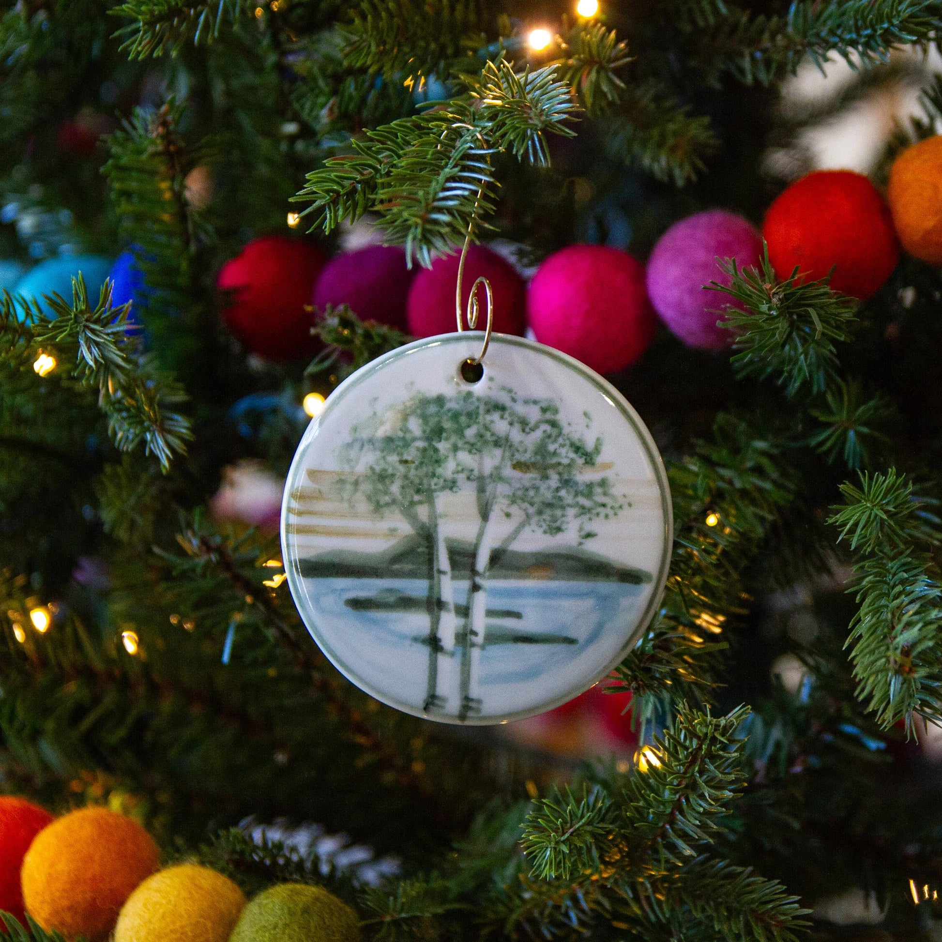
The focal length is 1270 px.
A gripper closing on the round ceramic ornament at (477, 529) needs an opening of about 7 centimeters.
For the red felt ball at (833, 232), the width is 3 centimeters.
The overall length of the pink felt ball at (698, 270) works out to 3 centimeters.
